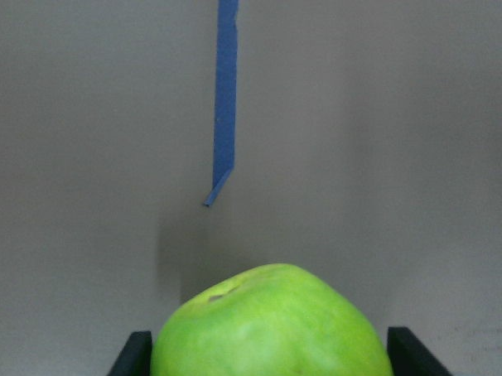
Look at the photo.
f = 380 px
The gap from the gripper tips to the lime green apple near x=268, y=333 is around 3.6 centimetres.
